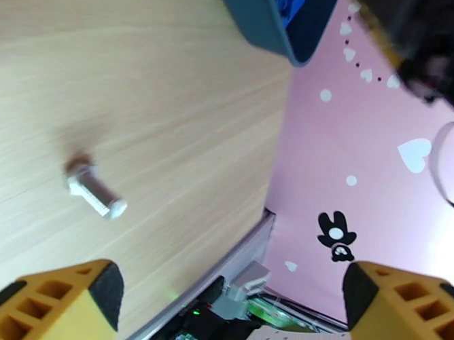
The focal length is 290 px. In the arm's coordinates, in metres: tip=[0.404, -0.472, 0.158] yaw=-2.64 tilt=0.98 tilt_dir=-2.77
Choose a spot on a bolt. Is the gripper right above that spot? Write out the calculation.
Bolt: at (96, 193)
Spot straight below the gripper: (50, 146)
Offset right in the picture ≈ 0.010 m
Offset up in the picture ≈ -0.028 m
Picture right, in the arm's axes = (cos(yaw), sin(yaw)) = (cos(-2.64), sin(-2.64)) = (-0.877, -0.481)
Picture up, in the arm's axes = (-sin(yaw), cos(yaw)) = (0.481, -0.877)
Move = offset right · picture right + offset up · picture up = 0.010 · (-0.877, -0.481) + (-0.028) · (0.481, -0.877) = (-0.022, 0.020) m
Target = tip + move = (0.404, -0.472) + (-0.022, 0.020) = (0.382, -0.452) m
Distance to move = √((-0.022)² + 0.020²) = 0.030 m
Lined up (within 0.02 m)? 0.030 ≥ 0.02, so no
